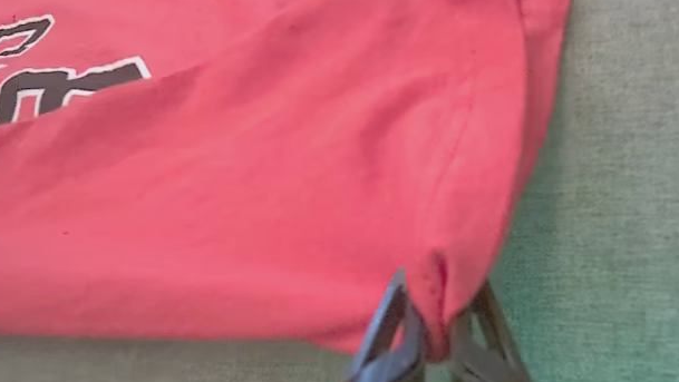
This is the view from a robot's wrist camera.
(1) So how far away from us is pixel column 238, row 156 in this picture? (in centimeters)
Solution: approximately 16.4 cm
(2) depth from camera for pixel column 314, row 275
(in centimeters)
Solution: approximately 13.5 cm
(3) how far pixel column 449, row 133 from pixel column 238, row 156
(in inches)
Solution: approximately 2.6 in
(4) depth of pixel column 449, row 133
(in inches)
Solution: approximately 4.9 in
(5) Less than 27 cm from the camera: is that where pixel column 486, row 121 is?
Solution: yes
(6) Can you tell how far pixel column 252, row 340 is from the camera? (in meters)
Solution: approximately 0.140 m
